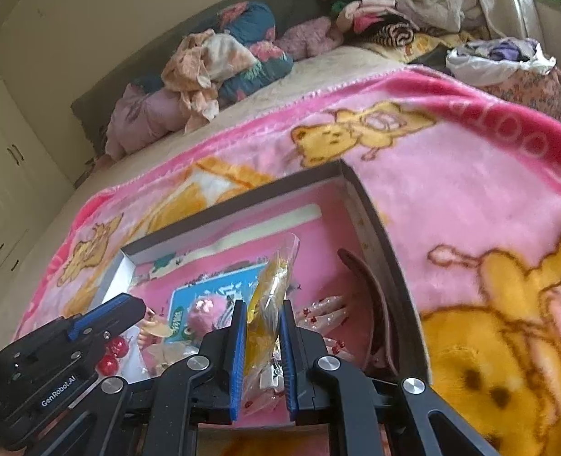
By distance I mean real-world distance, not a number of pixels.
> Distance of point x=185, y=112 relative to point x=419, y=246? Tell me briefly.
Best guess: 42.6 inches.
> Estimate, in the real 3D scene, the distance from point x=446, y=320 to point x=55, y=128. Tell me briefly.
That's roughly 121.3 inches.
> Distance from camera to point x=55, y=128: does it exceed 46 inches?
yes
